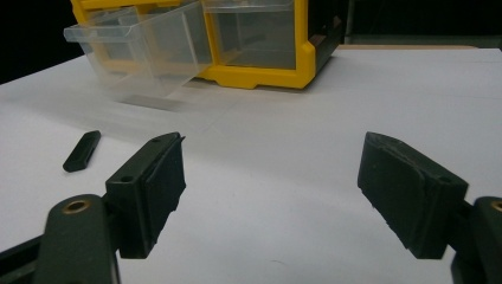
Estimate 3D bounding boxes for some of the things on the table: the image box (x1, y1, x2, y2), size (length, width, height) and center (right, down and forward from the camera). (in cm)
black plastic part: [358, 133, 468, 259], [4.5, 1.4, 7.7], [6.0, 3.7, 11.3] cm

